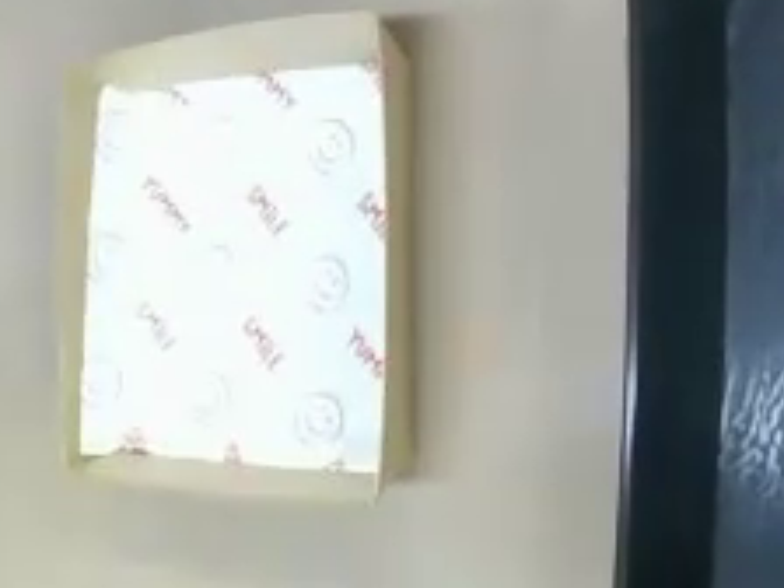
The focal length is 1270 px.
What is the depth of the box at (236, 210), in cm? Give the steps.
Physical span ≈ 15.4 cm
Opposite edges: (236, 29), (236, 491)
Span in the image = 491 - 29 = 462 px
Distance = focal length × physical span / span in the image = 1270 × 15.4 / 462 = 42.3 cm
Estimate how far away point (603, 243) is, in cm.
34.5
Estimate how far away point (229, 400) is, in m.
0.428
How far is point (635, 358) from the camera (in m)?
0.311
